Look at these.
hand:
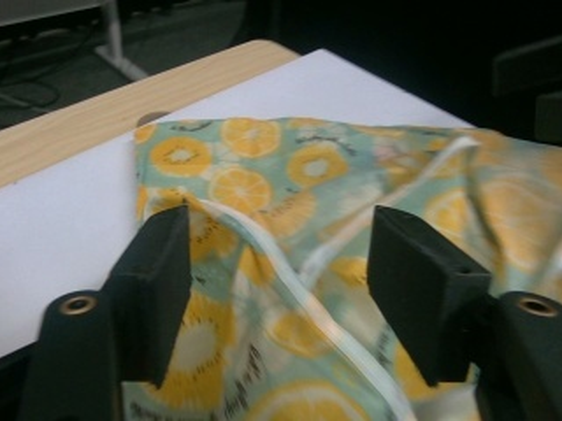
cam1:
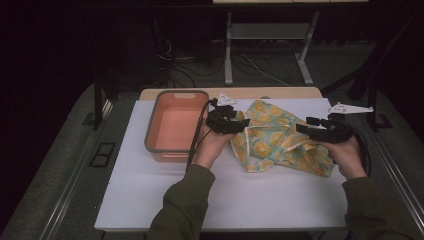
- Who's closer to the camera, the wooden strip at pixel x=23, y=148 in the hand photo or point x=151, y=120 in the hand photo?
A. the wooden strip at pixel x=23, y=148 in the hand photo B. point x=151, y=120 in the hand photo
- A
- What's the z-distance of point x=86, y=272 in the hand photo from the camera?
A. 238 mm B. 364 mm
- A
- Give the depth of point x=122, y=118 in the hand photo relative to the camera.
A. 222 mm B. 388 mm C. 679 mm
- B
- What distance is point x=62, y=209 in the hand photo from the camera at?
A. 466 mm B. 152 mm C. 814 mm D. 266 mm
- D
